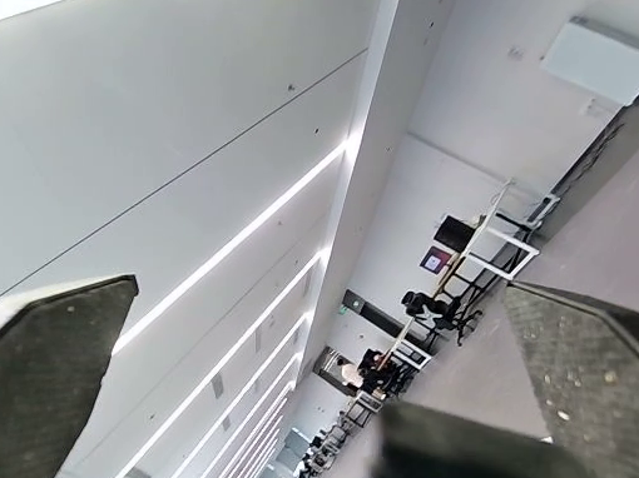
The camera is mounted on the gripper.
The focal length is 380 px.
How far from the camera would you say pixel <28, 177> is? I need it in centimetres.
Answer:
About 170.4 cm from the camera.
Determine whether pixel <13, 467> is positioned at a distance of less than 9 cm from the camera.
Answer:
yes
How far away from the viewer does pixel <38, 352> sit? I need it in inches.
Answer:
It's about 2.4 in away.
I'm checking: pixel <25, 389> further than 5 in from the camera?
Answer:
no
